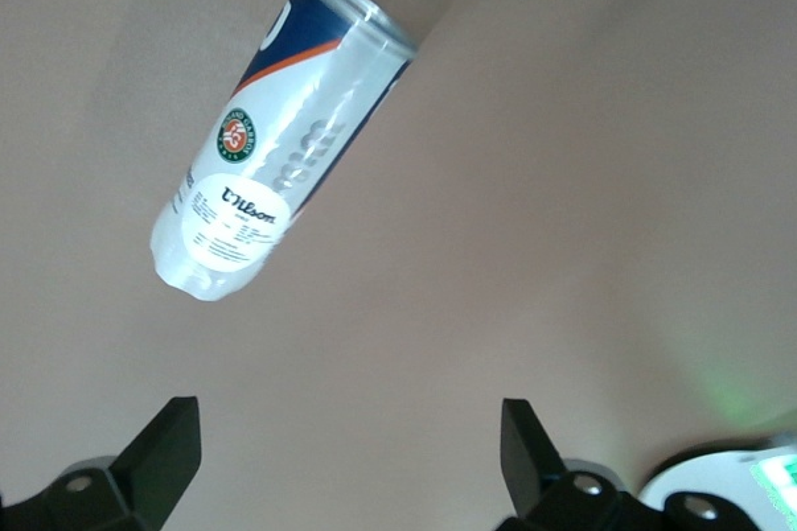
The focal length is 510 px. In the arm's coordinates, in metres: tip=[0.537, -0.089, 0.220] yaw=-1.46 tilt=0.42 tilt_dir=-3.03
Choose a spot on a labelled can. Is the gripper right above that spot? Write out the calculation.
Labelled can: at (328, 62)
Spot straight below the gripper: (367, 168)
Offset right in the picture ≈ -0.016 m
Offset up in the picture ≈ 0.085 m
Picture right, in the arm's axes = (cos(yaw), sin(yaw)) = (cos(-1.46), sin(-1.46)) = (0.111, -0.994)
Picture up, in the arm's axes = (-sin(yaw), cos(yaw)) = (0.994, 0.111)
Move = offset right × picture right + offset up × picture up = -0.016 × (0.111, -0.994) + 0.085 × (0.994, 0.111) = (0.083, 0.025) m
New position = tip + move = (0.537, -0.089) + (0.083, 0.025) = (0.620, -0.064) m
Distance to move = √(0.083² + 0.025²) = 0.087 m
Lined up (within 0.02 m)? 0.087 ≥ 0.02, so no
